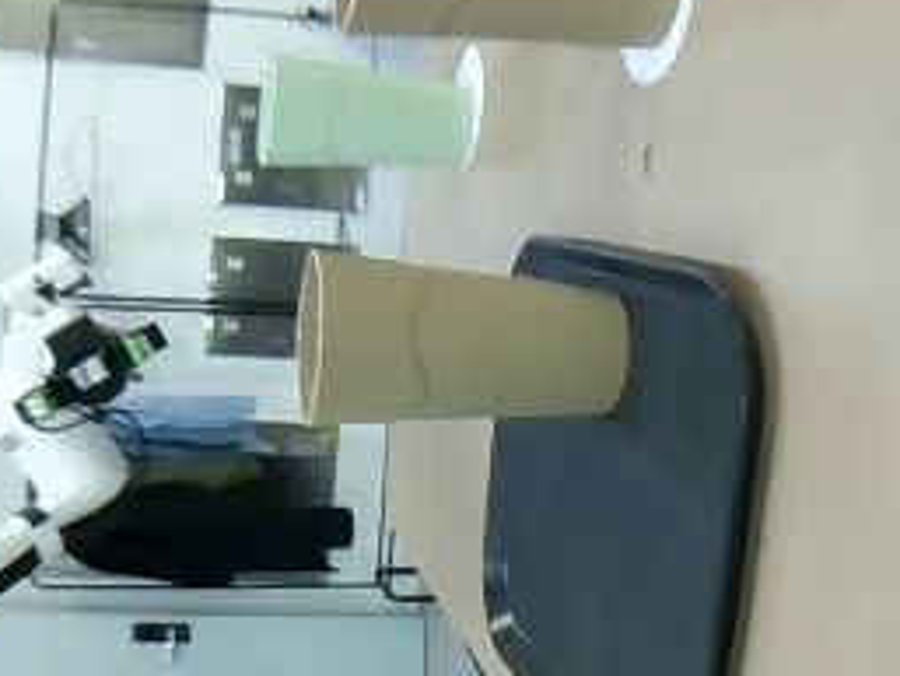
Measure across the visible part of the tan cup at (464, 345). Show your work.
True span ≈ 6.9 cm
Opposite edges: (464, 271), (464, 415)
Span in pixels = 415 - 271 = 144 px
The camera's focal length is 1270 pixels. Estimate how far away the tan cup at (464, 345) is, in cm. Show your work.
Depth = focal length · true span / span in pixels = 1270 · 6.9 / 144 = 60.9 cm
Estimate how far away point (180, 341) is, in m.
4.249
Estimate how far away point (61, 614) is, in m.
4.329
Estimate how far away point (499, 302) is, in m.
0.609
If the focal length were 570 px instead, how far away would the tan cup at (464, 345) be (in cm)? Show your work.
Depth = focal length · true span / span in pixels = 570 · 6.9 / 144 = 27.3 cm
